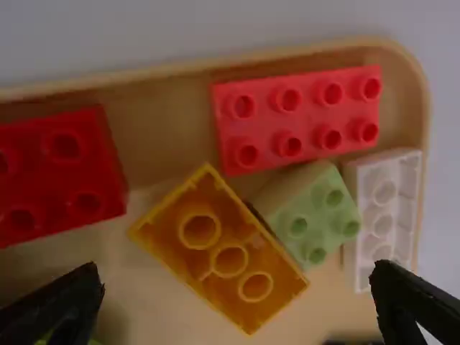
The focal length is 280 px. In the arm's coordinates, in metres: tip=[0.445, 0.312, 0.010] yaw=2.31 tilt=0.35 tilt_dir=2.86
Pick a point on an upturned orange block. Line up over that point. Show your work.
Upturned orange block: at (223, 248)
Spot straight below the gripper: (235, 273)
Error right in the image ≈ -0.003 m
Error up in the image ≈ 0.010 m
Image right, in the arm's axes = (cos(yaw), sin(yaw)) = (cos(2.31), sin(2.31)) = (-0.674, 0.739)
Image up, in the arm's axes = (-sin(yaw), cos(yaw)) = (-0.739, -0.674)
Move = error right × image right + error up × image up = -0.003 × (-0.674, 0.739) + 0.010 × (-0.739, -0.674) = (-0.005, -0.009) m
Target = tip + move = (0.445, 0.312) + (-0.005, -0.009) = (0.440, 0.303) m
Length of the move = √((-0.005)² + (-0.009)²) = 0.010 m
Lined up already (within 0.02 m)? 0.010 < 0.02, so yes
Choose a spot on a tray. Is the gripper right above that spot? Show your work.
Tray: at (166, 108)
Spot straight below the gripper: (235, 273)
Error right in the image ≈ -0.017 m
Error up in the image ≈ 0.055 m
Image right, in the arm's axes = (cos(yaw), sin(yaw)) = (cos(2.31), sin(2.31)) = (-0.674, 0.739)
Image up, in the arm's axes = (-sin(yaw), cos(yaw)) = (-0.739, -0.674)
Move = error right × image right + error up × image up = -0.017 × (-0.674, 0.739) + 0.055 × (-0.739, -0.674) = (-0.029, -0.050) m
Target = tip + move = (0.445, 0.312) + (-0.029, -0.050) = (0.416, 0.262) m
Length of the move = √((-0.029)² + (-0.050)²) = 0.058 m
Lined up (within 0.02 m)? 0.058 ≥ 0.02, so no
